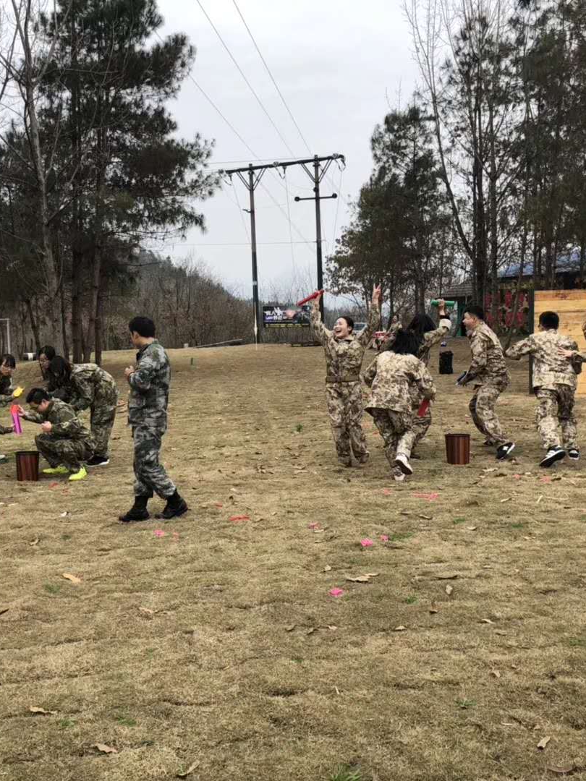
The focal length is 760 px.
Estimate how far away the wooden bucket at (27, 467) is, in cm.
864.1
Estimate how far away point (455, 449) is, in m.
8.703
